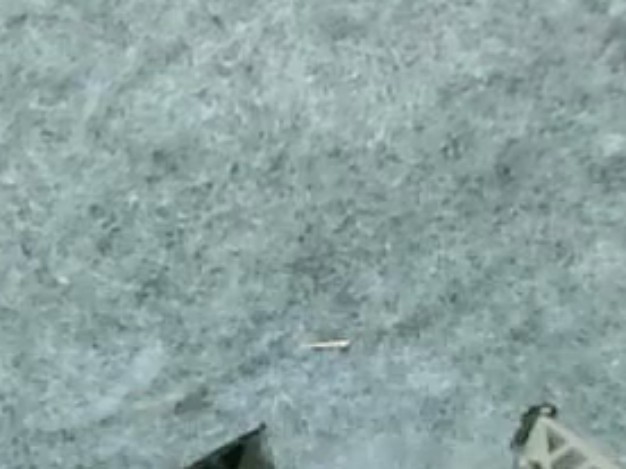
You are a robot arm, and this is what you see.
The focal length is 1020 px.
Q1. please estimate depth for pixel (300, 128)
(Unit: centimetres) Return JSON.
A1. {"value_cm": 13.1}

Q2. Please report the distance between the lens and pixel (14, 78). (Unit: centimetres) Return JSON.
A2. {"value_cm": 13.7}

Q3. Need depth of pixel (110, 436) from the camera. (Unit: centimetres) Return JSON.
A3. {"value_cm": 13.8}

